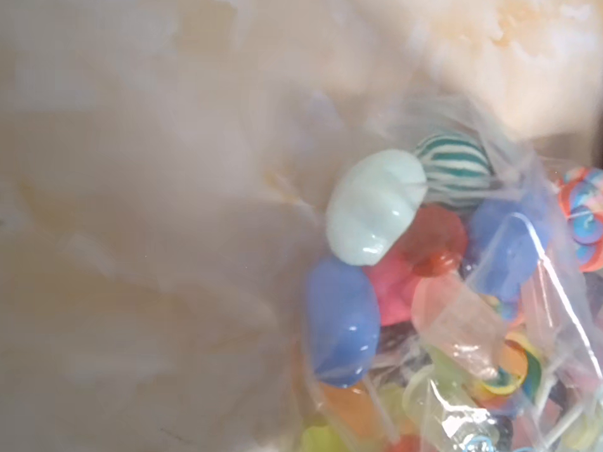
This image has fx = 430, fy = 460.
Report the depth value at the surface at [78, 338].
8.6 centimeters.
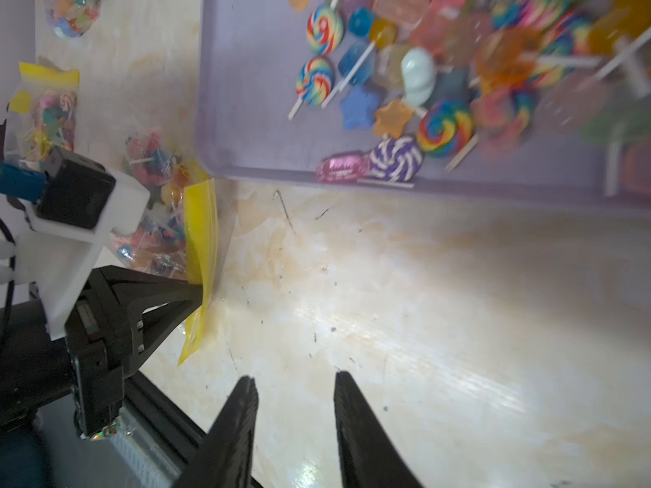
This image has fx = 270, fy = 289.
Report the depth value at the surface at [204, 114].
23.9 centimeters.
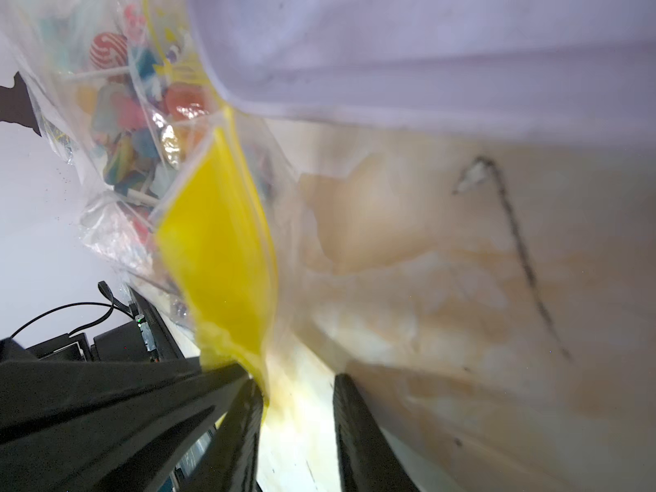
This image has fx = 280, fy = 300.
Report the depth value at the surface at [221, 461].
6.1 centimeters.
